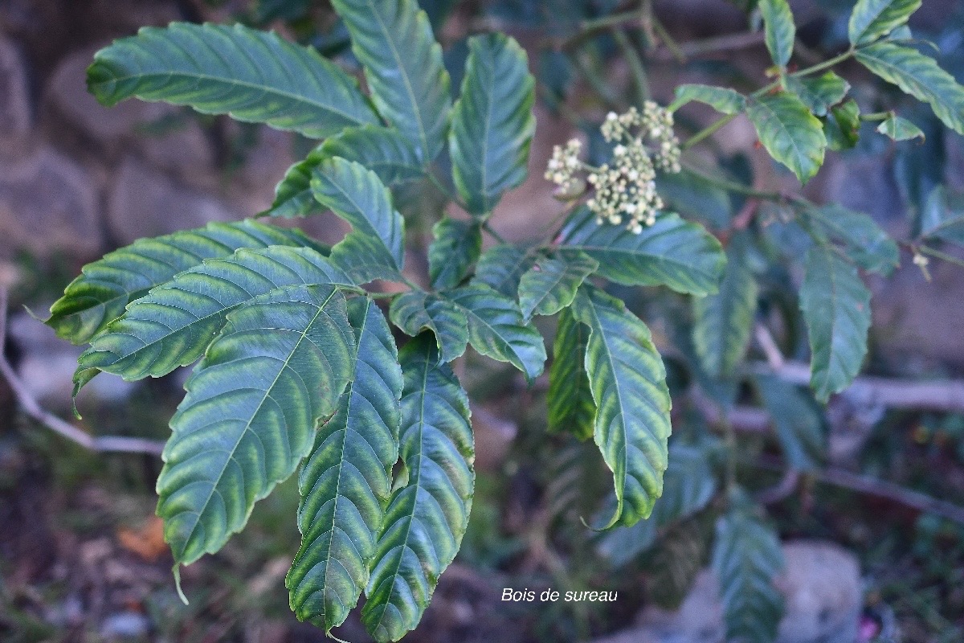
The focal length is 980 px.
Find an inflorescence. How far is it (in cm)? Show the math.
Location: (626, 168)
Edges: (586, 202), (671, 120)
Span in the image = √((671 − 586)² + (202 − 120)²) = 118 px
Physical span ≈ 5.0 cm
Distance from the camera = focal length × physical span ÷ span in the image = 980 × 5.0 ÷ 118 = 41.5 cm
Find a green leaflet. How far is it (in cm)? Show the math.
Location: (348, 479)
Edges: (319, 627), (377, 305)
Span in the image = √((377 − 319)² + (627 − 305)²) = 327 px
Physical span ≈ 11.3 cm
Distance from the camera = focal length × physical span ÷ span in the image = 980 × 11.3 ÷ 327 = 33.9 cm
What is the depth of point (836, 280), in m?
0.45
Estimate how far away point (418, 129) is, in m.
0.45
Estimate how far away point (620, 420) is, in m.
0.37
